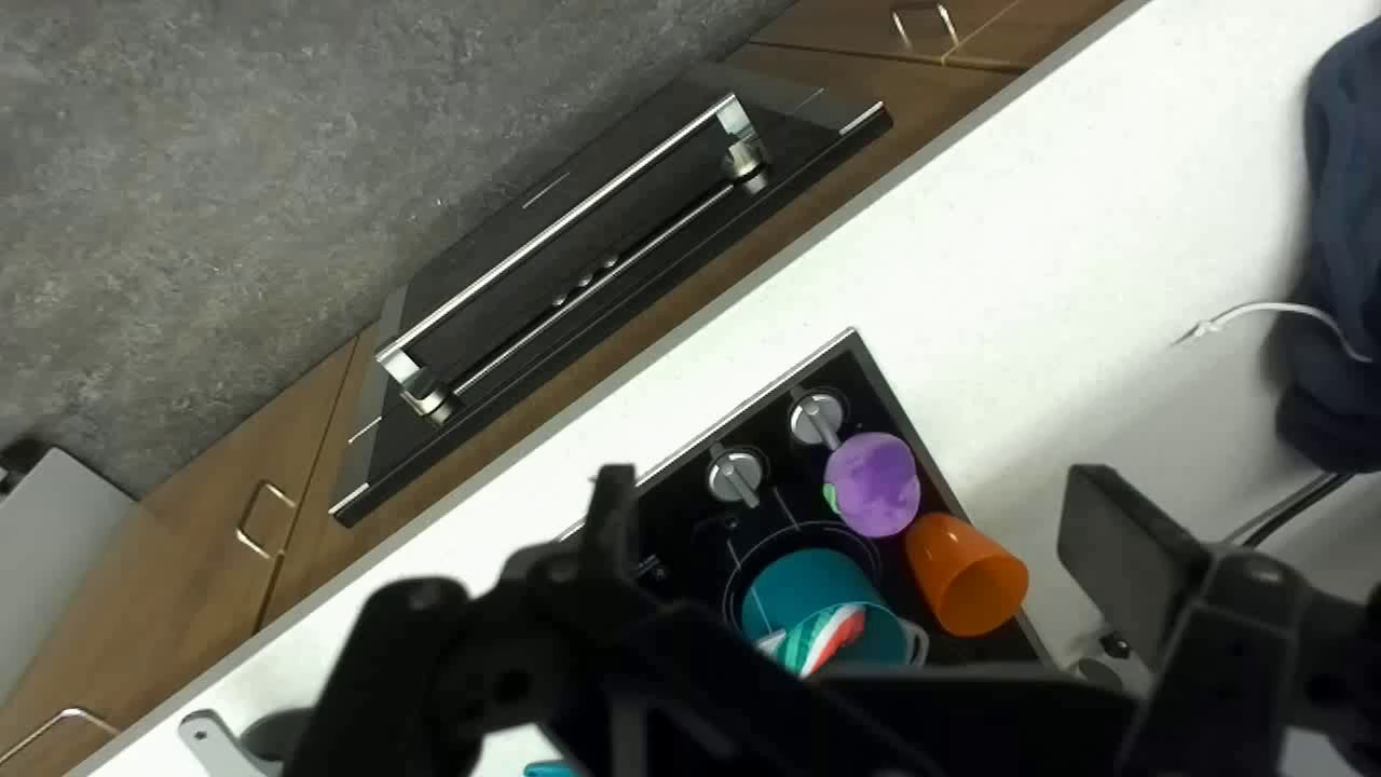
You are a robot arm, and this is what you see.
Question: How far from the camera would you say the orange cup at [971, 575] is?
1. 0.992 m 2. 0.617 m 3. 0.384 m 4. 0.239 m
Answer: 2

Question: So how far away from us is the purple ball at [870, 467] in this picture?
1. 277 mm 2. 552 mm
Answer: 2

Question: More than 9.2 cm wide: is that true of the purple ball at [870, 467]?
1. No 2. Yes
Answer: 1

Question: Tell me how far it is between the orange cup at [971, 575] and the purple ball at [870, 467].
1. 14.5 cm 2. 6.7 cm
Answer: 1

